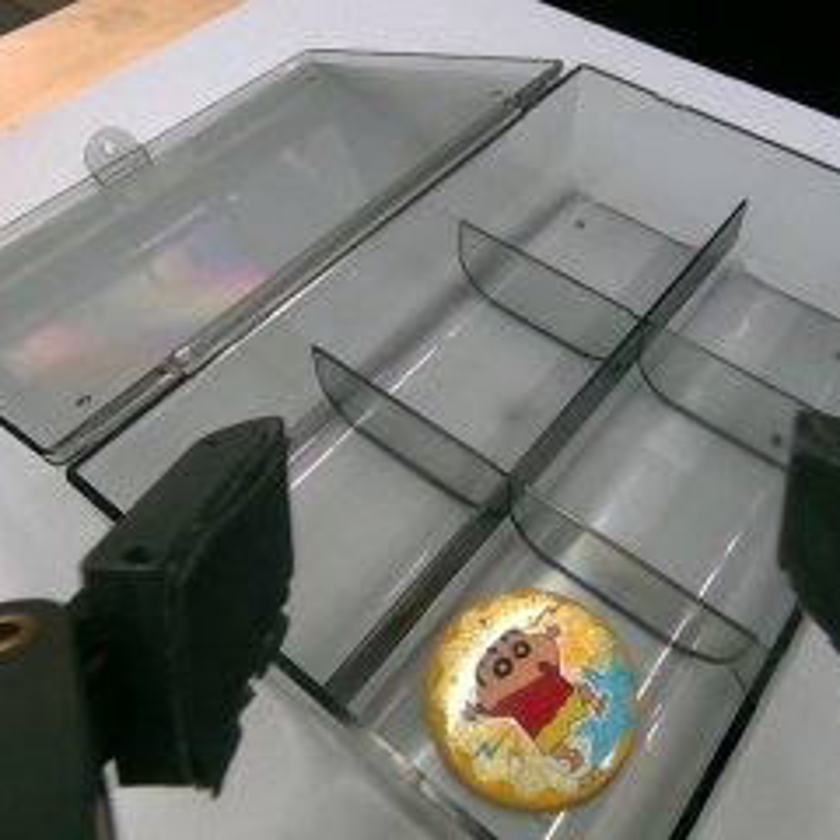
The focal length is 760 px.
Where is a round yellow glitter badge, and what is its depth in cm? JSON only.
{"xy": [533, 705], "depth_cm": 15.3}
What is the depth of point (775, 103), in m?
0.29
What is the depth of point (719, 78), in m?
0.30
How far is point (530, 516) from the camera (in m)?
0.17
